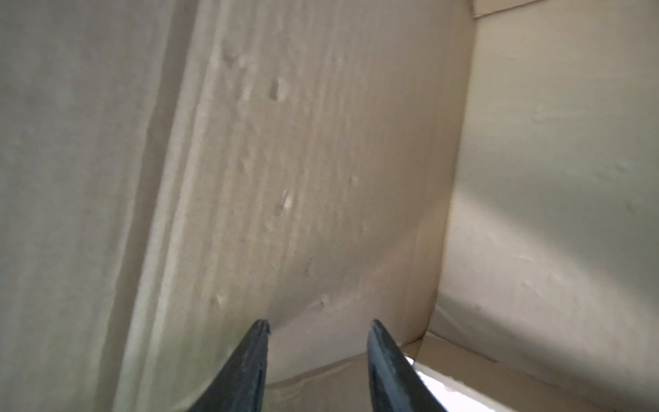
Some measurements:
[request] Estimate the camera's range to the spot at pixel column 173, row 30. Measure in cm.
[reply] 6.5 cm
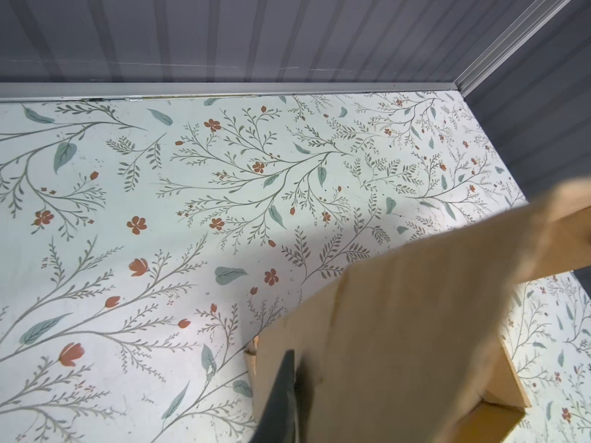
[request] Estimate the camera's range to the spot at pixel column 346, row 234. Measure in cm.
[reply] 33.3 cm
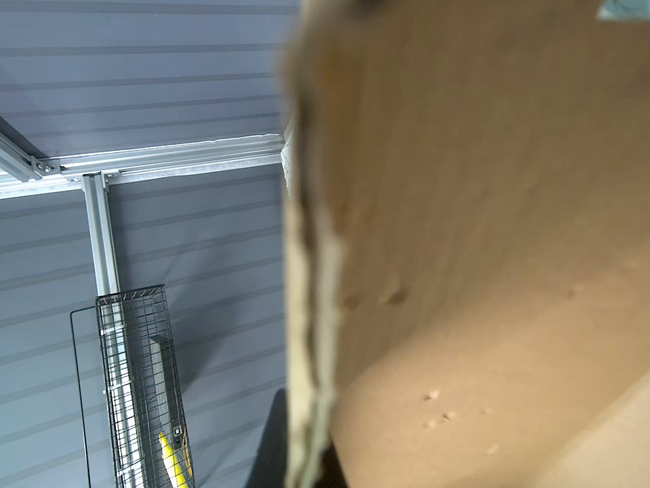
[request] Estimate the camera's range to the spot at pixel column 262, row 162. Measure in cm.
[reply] 66.7 cm
